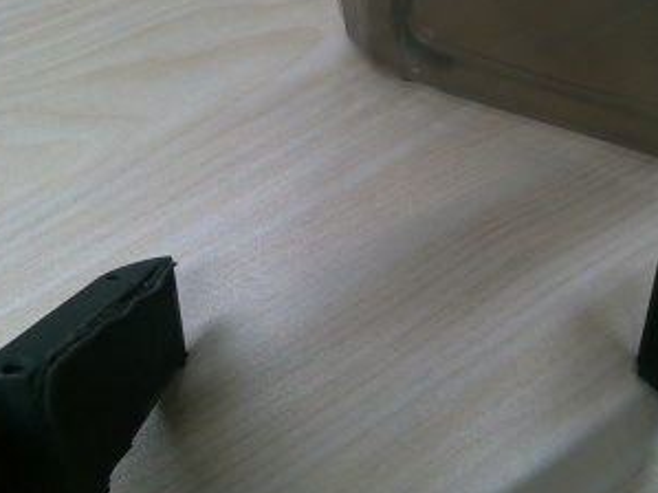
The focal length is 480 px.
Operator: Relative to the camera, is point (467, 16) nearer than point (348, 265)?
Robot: no
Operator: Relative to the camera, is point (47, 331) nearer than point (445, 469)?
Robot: yes
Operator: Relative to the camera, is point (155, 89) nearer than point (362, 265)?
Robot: no
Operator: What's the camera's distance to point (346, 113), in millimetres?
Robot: approximately 130 mm
